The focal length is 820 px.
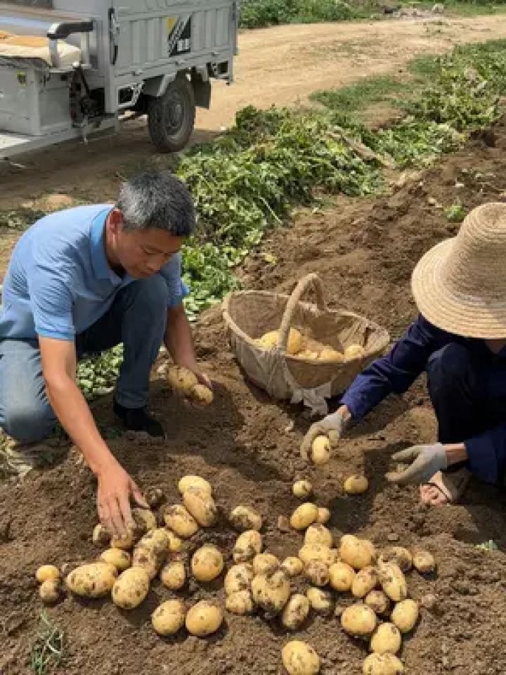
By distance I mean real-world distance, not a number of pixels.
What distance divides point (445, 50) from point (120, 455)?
1532cm

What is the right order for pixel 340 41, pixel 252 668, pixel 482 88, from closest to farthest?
pixel 252 668 < pixel 482 88 < pixel 340 41

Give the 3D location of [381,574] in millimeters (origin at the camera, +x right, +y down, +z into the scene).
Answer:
(458, 845, 2916)

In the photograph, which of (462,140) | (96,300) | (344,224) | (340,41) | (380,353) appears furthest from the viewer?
(340,41)

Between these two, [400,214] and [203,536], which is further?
[400,214]

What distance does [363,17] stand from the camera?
2009cm

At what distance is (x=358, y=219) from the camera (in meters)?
6.77

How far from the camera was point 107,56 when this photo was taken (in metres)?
7.18

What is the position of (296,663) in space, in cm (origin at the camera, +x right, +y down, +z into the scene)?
(14, 105, 264)

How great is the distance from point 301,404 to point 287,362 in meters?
0.39

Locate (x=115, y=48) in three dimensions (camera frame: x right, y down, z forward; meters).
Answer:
(-1.21, -2.55, 7.19)

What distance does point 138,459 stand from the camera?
346cm

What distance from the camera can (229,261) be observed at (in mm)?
6062

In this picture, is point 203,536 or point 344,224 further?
point 344,224

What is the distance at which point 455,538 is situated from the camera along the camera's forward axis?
11.1ft

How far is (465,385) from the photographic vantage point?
3436 mm

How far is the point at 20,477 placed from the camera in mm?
3535

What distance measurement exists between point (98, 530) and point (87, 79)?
5340 millimetres

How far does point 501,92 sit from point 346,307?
8203mm

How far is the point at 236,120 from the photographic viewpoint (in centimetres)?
903

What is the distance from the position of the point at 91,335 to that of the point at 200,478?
1.04 metres

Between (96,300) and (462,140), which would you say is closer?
(96,300)

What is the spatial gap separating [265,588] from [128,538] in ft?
1.73
